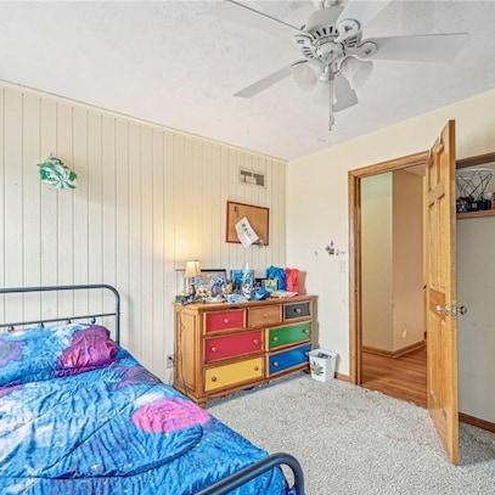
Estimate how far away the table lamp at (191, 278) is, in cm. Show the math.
Opposite edges: (192, 260), (192, 298)
Real size: about 36.7 cm
Apparent size = 298 - 260 = 38 px
Focal length: about 330 px
Depth = focal length * real size / apparent size = 330 * 36.7 / 38 = 318.7 cm
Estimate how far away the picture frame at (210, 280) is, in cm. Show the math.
Opposite edges: (194, 281), (225, 281)
Real size: about 31.4 cm
Apparent size = 225 - 194 = 31 px
Depth = focal length * real size / apparent size = 330 * 31.4 / 31 = 334.3 cm
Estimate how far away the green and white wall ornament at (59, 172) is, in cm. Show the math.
Opposite edges: (37, 164), (76, 182)
Real size: about 32.0 cm
Apparent size = sqrt((76 - 37)^2 + (182 - 164)^2) = 43 px
Depth = focal length * real size / apparent size = 330 * 32.0 / 43 = 245.6 cm
